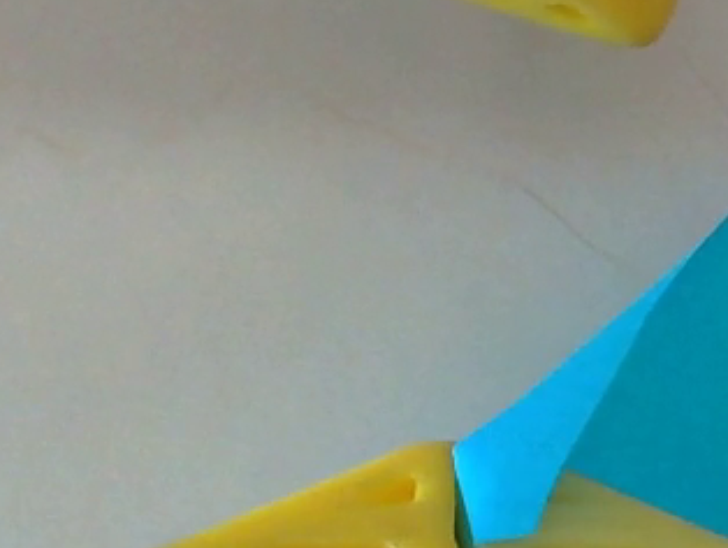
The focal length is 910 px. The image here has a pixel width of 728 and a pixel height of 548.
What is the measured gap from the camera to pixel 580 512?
77mm

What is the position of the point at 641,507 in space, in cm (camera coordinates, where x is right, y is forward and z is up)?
(2.4, 7.8, -2.0)

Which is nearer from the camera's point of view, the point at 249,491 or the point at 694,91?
the point at 249,491

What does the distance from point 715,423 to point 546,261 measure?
42 mm

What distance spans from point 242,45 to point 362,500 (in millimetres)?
137

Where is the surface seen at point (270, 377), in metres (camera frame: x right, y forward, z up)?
(-0.016, 0.167, -0.018)

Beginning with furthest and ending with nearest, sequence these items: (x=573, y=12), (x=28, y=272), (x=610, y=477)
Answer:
(x=28, y=272)
(x=610, y=477)
(x=573, y=12)

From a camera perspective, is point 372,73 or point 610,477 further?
point 372,73

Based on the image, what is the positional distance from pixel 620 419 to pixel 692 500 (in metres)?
0.02

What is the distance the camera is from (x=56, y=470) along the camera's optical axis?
0.16 metres

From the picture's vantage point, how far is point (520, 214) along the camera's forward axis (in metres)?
0.18

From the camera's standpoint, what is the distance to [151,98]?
0.19 metres

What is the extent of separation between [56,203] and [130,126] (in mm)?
21

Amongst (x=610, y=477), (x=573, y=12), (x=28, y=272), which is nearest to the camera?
(x=573, y=12)

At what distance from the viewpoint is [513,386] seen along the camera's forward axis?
16.4 centimetres

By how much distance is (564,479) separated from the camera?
0.08 metres

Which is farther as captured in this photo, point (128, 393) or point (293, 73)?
point (293, 73)

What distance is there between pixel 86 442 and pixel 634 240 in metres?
0.10

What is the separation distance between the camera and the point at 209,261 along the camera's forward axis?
0.18 meters

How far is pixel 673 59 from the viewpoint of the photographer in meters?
0.19

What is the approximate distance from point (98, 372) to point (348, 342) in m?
0.04

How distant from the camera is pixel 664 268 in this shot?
171 mm

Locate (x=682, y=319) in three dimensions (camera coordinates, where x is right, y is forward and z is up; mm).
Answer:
(58, 164, -8)
